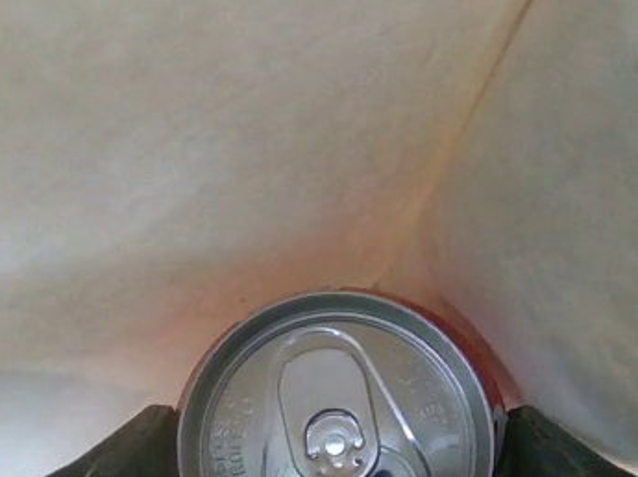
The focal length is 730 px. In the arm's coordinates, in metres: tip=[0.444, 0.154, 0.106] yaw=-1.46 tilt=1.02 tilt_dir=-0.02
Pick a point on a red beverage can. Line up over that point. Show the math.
Red beverage can: pixel (337, 453)
Where the gripper would land: (343, 421)
Gap right in the image ~ -0.007 m
Gap up in the image ~ -0.006 m
Image right, in the arm's axes = (cos(yaw), sin(yaw)) = (cos(-1.46), sin(-1.46)) = (0.111, -0.994)
Image up, in the arm's axes = (-sin(yaw), cos(yaw)) = (0.994, 0.111)
Move = gap right * image right + gap up * image up = -0.007 * (0.111, -0.994) + (-0.006) * (0.994, 0.111) = (-0.007, 0.006) m
Target = tip + move = (0.444, 0.154) + (-0.007, 0.006) = (0.437, 0.160) m
Distance to move = sqrt((-0.007)**2 + 0.006**2) = 0.009 m
Lined up before moving (within 0.02 m)? 0.009 < 0.02, so yes
